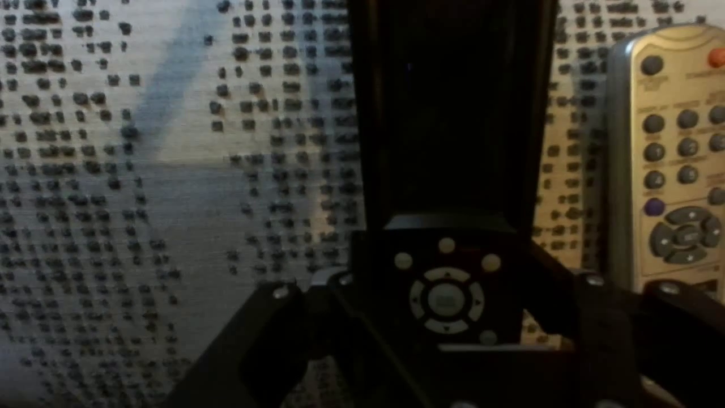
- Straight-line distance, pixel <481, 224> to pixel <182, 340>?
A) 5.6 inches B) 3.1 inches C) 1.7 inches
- A)
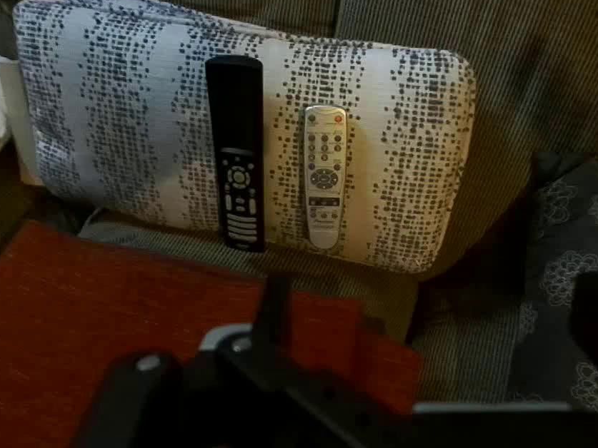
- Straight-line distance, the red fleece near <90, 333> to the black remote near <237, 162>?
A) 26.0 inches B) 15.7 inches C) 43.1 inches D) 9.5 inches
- D)
